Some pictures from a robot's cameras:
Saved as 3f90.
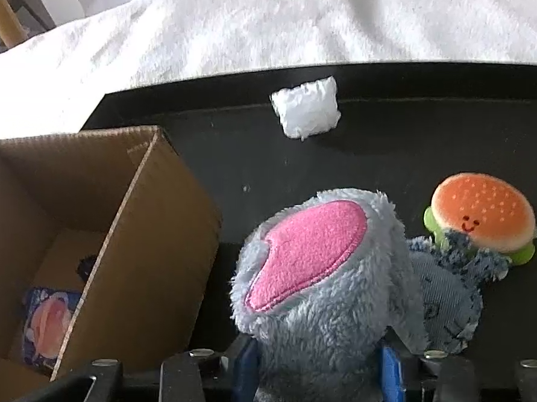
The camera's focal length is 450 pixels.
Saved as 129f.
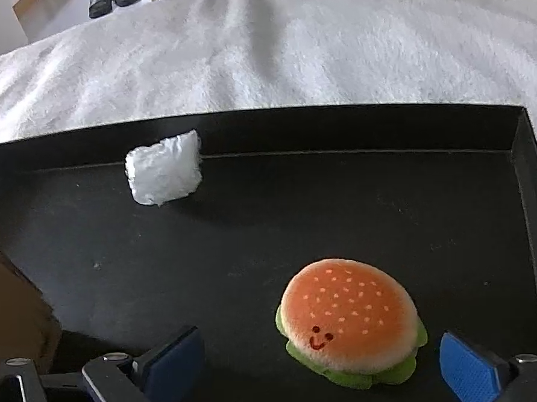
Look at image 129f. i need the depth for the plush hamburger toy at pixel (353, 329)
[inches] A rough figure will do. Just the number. 6
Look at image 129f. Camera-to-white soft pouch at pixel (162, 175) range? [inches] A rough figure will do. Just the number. 9
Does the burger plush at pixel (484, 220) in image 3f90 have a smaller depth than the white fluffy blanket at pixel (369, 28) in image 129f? Yes
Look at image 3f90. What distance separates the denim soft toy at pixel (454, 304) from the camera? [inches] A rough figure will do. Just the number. 8
